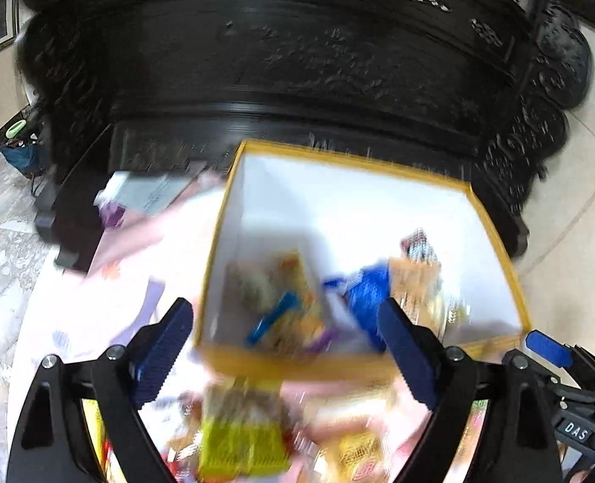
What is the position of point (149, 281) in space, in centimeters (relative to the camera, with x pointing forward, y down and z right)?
(27.0, 5.0, -17.5)

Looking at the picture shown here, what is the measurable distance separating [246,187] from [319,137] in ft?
0.41

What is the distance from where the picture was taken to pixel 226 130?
1.052ft

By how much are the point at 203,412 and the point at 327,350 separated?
0.14m

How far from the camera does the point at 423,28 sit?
220 mm

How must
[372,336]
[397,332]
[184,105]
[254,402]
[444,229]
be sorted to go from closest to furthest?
[397,332] → [254,402] → [372,336] → [184,105] → [444,229]

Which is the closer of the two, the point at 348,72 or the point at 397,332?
the point at 397,332

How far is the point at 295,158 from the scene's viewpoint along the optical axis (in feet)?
0.95

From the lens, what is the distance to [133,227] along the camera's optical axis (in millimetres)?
310

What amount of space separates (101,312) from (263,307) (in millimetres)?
191

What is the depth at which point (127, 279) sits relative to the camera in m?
0.26

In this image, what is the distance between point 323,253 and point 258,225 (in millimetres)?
97

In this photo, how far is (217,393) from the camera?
0.645 ft

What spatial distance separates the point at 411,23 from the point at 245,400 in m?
0.46

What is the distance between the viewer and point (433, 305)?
25.7 centimetres

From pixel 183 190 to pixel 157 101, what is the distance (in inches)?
5.67

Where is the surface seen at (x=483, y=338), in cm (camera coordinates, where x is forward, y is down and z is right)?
(25.1, 12.7, 23.8)

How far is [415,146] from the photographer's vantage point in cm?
37.4

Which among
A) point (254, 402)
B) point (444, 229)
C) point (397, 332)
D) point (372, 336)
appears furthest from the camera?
point (444, 229)

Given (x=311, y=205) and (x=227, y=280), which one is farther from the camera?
(x=311, y=205)

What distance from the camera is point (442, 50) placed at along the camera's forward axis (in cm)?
24.3

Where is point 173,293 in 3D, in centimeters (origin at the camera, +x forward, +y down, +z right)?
(27.1, 6.2, -14.3)

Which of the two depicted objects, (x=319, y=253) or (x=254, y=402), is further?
(x=319, y=253)
